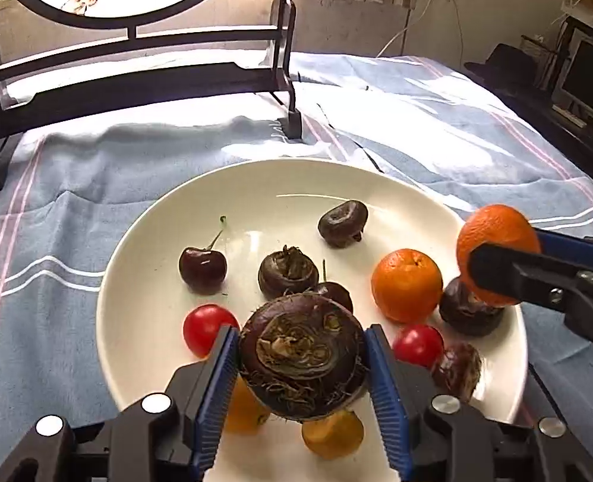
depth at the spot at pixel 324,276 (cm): 24.3
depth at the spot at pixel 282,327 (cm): 11.1
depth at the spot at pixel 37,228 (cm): 23.8
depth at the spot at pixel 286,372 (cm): 10.3
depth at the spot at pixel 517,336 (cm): 18.9
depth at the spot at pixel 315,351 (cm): 10.6
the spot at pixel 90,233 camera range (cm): 25.2
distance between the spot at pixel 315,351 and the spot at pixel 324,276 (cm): 13.8
